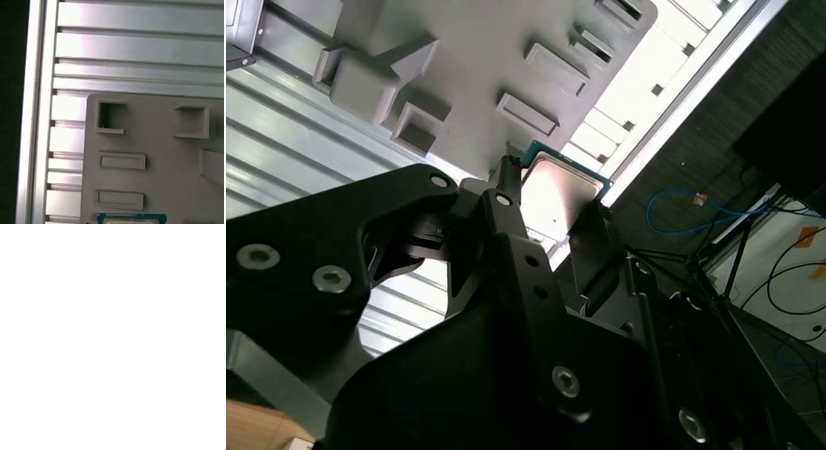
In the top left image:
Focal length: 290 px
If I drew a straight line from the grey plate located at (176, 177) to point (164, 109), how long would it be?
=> 8.5 cm.
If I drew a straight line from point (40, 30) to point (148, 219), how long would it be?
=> 30.0 cm.
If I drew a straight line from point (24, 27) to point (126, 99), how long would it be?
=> 103.6 cm.
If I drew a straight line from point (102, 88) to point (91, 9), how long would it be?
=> 10.2 cm.
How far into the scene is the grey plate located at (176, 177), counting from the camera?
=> 35.6 cm.
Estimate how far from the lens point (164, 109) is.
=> 36.1 cm.
